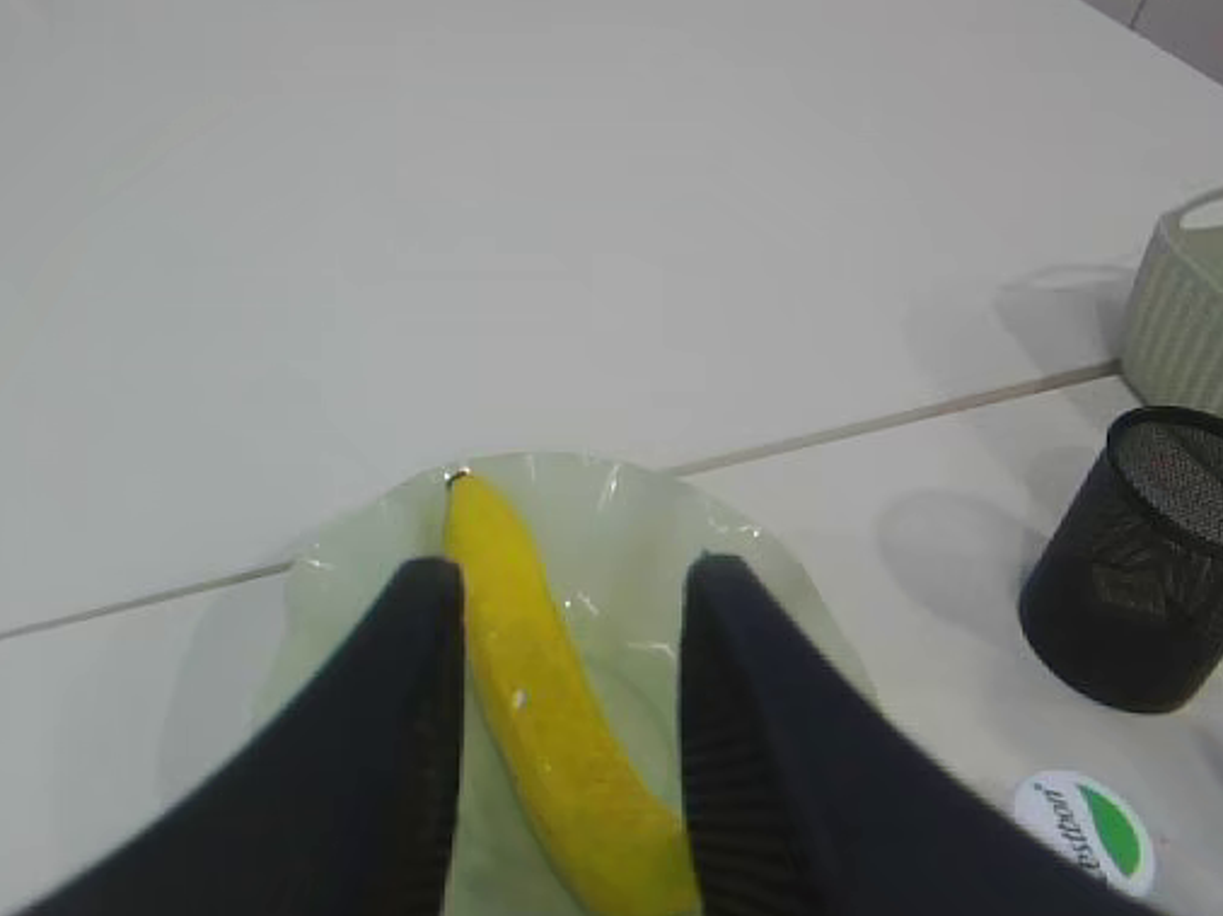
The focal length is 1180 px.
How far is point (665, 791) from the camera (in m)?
0.45
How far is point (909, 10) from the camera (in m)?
1.08
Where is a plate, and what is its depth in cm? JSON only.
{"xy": [617, 528], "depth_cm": 50.2}
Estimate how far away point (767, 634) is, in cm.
9.9
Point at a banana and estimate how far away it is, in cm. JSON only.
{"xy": [612, 839], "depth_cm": 38.5}
